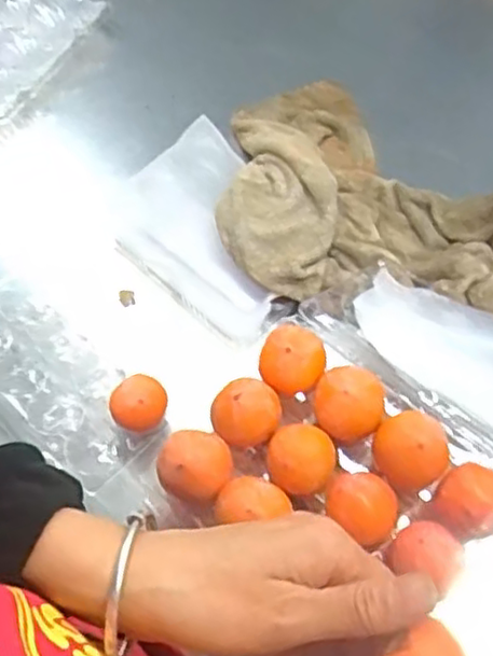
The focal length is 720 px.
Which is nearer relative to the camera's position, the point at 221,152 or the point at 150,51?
the point at 221,152

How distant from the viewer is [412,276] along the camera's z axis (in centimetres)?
61.7

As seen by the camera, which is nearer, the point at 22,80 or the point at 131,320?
the point at 131,320

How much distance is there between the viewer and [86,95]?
0.771m

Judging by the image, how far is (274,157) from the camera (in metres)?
0.673

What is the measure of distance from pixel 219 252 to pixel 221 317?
0.062 metres

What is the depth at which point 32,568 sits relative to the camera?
29.9 centimetres

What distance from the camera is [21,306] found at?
627 mm

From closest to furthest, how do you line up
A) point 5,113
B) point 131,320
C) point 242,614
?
point 242,614, point 131,320, point 5,113

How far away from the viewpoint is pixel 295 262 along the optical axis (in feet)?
2.001

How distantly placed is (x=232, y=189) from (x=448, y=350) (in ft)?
0.785

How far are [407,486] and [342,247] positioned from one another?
26.1 centimetres

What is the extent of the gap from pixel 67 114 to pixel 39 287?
0.221m

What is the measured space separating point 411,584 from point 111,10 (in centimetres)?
71.5

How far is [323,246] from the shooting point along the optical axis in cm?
61.6

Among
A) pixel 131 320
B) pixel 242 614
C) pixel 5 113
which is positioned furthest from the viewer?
pixel 5 113

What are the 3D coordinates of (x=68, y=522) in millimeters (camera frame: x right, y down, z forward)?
(-77, 85, 312)

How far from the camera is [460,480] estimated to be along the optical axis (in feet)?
1.408

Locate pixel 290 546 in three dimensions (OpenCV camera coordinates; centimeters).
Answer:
(1.9, 9.3, 30.6)

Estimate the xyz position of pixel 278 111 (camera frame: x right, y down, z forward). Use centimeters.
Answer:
(3.3, -22.3, 74.6)

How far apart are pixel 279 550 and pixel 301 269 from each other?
0.339 m

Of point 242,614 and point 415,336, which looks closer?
point 242,614

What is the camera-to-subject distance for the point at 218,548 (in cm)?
30.4
